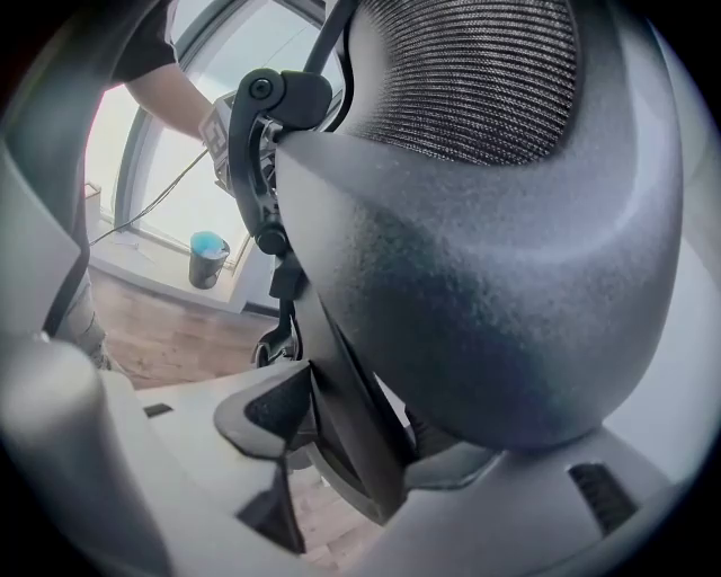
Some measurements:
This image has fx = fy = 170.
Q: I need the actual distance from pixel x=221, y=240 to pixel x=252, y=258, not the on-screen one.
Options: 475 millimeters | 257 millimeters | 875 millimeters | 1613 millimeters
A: 257 millimeters
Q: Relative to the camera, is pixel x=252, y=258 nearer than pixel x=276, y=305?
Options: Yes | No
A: Yes
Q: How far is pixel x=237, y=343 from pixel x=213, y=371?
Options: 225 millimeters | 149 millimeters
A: 225 millimeters
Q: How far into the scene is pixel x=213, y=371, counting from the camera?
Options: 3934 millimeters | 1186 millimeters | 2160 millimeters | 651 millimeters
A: 651 millimeters
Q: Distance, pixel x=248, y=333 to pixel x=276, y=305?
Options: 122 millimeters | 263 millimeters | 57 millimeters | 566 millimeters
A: 263 millimeters
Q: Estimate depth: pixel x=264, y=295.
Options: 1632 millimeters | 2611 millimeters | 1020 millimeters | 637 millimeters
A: 1020 millimeters
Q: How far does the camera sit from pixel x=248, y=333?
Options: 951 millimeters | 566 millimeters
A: 951 millimeters
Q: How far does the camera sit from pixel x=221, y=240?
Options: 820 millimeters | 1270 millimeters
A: 820 millimeters
